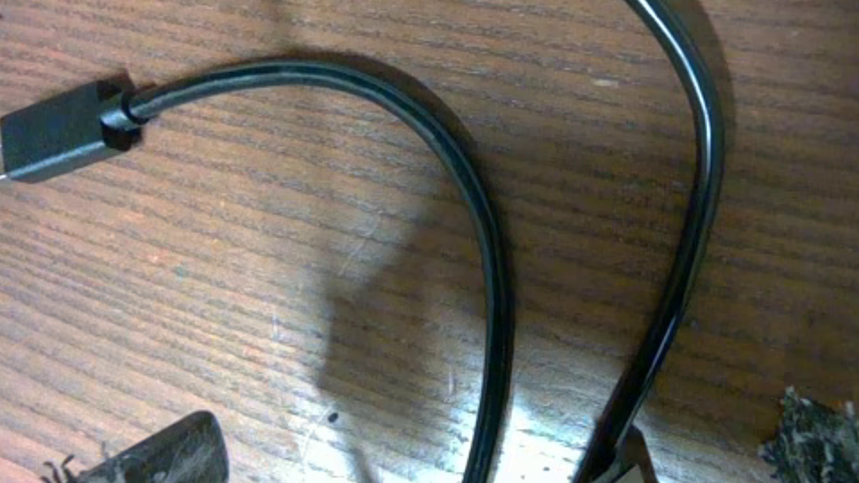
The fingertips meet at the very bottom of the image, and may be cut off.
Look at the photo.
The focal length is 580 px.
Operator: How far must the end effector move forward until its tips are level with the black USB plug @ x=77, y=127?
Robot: 1.7 inches
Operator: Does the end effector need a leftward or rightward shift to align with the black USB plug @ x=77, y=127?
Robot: left
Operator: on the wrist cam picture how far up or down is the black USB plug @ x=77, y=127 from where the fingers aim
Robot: up 1.9 inches
